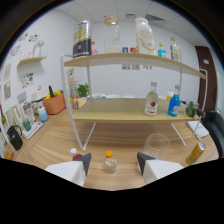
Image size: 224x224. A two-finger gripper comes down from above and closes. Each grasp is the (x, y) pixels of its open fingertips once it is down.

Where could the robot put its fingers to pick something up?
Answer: [[70, 159], [81, 154]]

